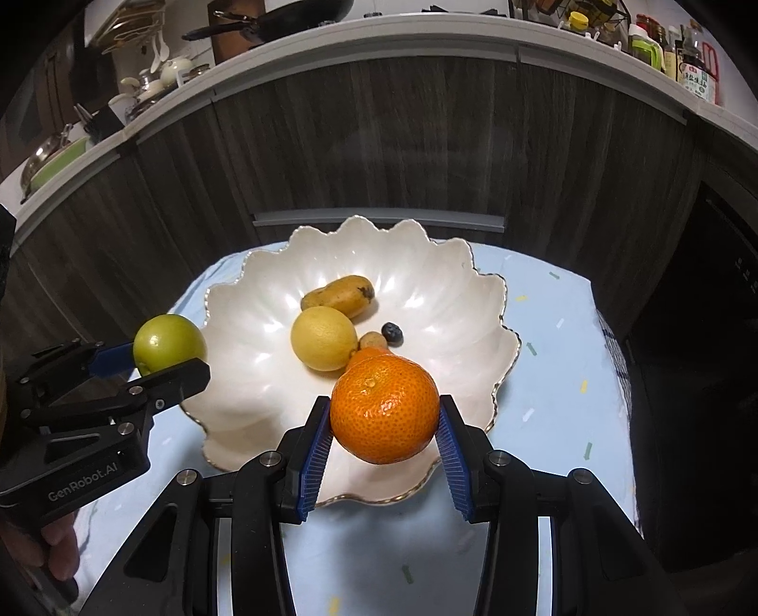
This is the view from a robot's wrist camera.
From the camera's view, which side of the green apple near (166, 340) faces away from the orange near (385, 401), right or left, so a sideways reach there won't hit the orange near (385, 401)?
left

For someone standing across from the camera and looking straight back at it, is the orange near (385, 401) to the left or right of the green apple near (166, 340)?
left

